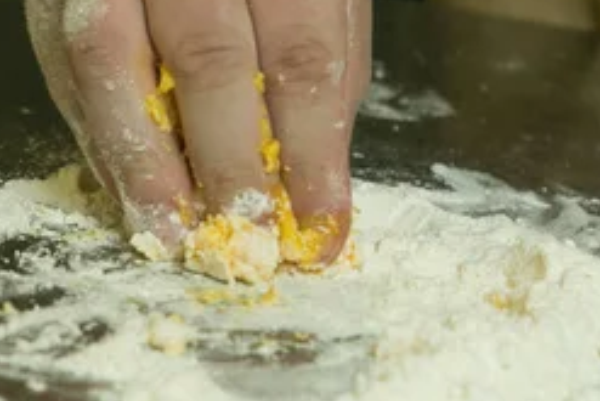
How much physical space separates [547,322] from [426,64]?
548mm

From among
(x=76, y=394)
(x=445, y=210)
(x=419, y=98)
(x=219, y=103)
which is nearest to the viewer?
(x=76, y=394)

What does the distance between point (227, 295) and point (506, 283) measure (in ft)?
0.38

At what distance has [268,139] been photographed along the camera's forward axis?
0.67 m

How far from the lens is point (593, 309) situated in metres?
0.63

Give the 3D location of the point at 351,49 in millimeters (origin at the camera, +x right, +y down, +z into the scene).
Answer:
(21, -62, 693)

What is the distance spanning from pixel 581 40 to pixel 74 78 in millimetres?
679

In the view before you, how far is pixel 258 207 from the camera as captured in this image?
656 millimetres

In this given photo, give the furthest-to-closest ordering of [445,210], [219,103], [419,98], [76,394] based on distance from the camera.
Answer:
[419,98] > [445,210] > [219,103] > [76,394]

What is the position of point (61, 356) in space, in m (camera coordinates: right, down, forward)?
(-0.08, 0.05, 0.54)

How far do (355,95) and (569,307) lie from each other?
134 mm

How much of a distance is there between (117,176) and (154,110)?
0.03 meters

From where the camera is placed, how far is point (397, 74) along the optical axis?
43.2 inches

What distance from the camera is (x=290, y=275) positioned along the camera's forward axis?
2.15 feet

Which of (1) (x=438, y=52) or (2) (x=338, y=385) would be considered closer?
(2) (x=338, y=385)

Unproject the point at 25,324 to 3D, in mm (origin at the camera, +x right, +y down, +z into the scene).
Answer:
(-92, 42, 563)

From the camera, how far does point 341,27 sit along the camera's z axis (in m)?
0.68

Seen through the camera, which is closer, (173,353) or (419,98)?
(173,353)

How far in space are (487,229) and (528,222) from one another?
0.20 ft

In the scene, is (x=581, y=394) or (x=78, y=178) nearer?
(x=581, y=394)

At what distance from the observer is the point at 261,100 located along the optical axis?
2.16ft

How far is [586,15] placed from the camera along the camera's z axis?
1331 mm

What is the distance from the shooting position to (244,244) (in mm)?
646
